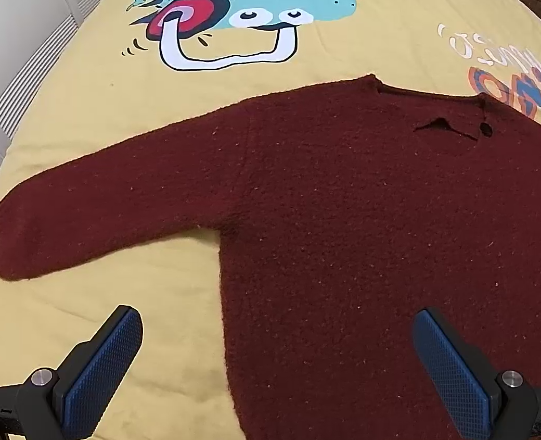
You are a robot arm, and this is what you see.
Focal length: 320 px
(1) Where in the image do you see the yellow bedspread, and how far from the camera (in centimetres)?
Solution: (377, 36), 48.2 cm
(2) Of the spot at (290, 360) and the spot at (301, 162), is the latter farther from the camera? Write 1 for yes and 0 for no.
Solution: 1
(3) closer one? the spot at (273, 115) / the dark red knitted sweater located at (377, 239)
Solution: Closer: the dark red knitted sweater located at (377, 239)
